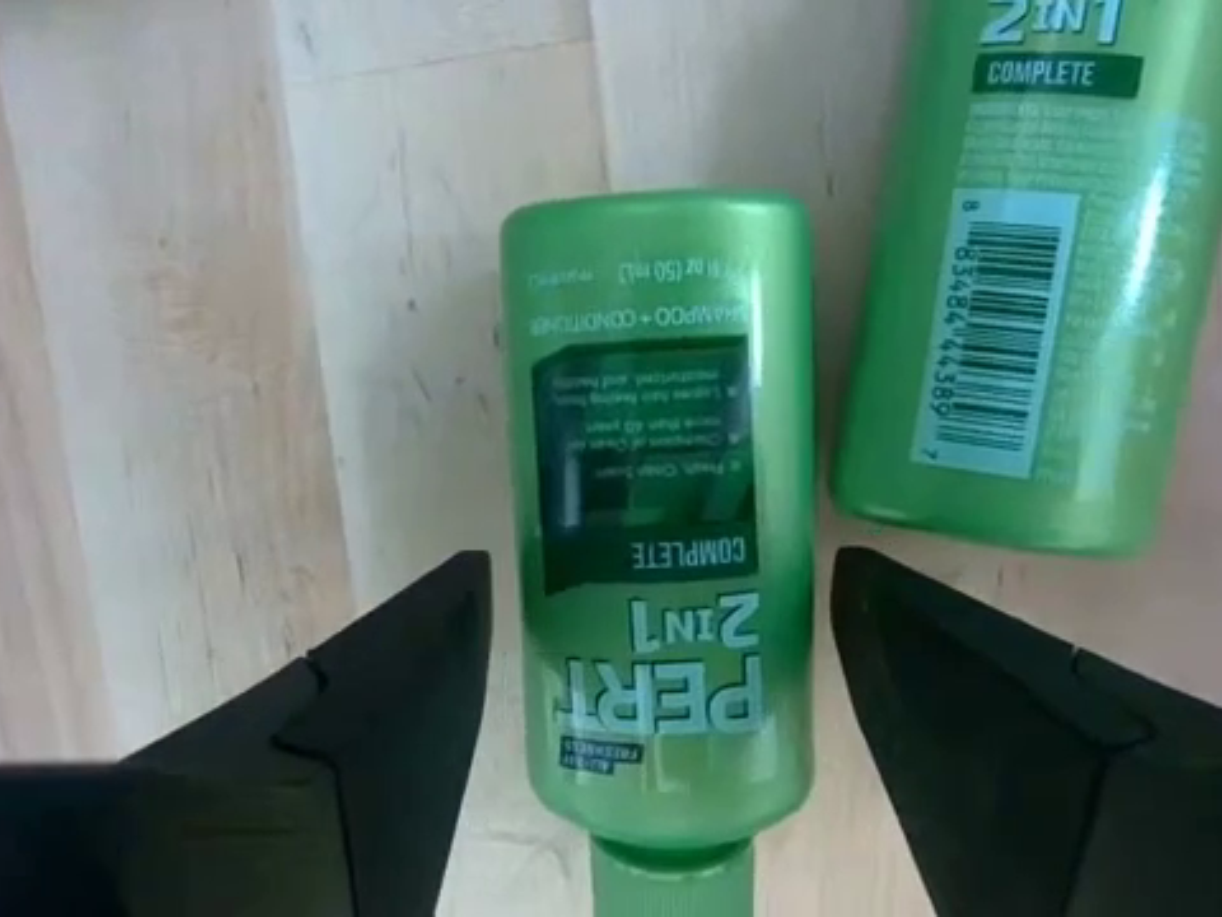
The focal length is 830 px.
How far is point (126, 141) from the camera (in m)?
0.123
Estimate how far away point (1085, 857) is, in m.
0.061
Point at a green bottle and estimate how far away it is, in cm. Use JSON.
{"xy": [1078, 100], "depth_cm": 8.7}
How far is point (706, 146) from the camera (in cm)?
11.5
